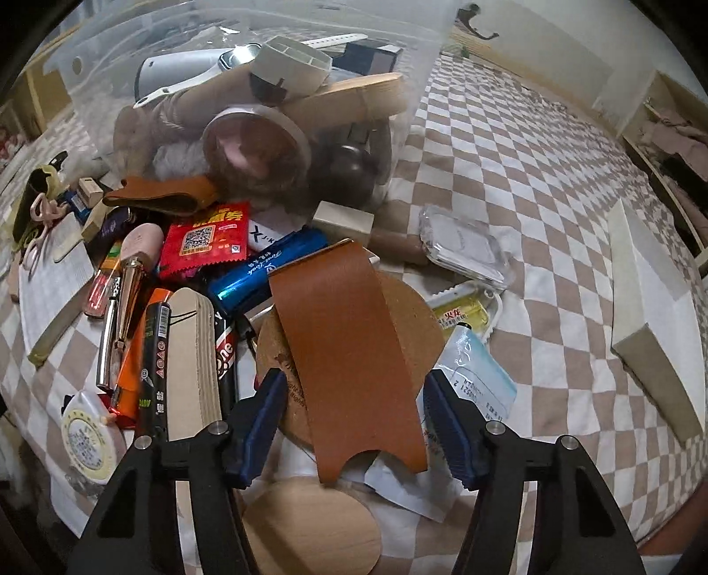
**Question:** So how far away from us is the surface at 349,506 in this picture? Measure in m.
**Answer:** Estimated at 0.096 meters.

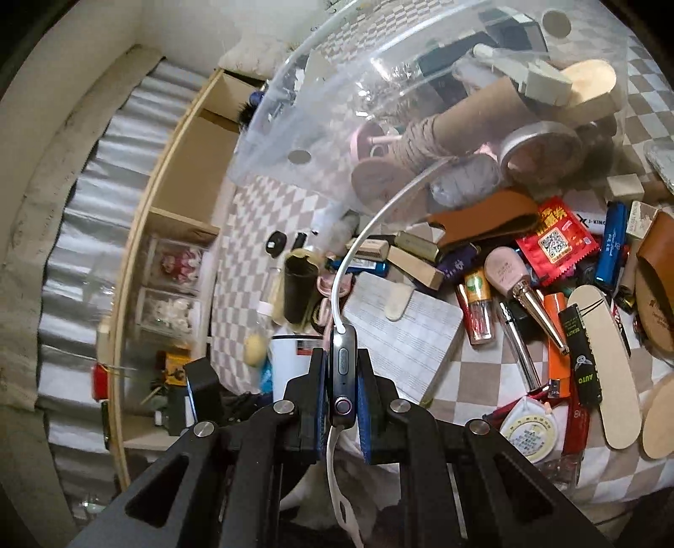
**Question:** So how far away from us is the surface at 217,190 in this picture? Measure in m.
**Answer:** Estimated at 0.929 meters.

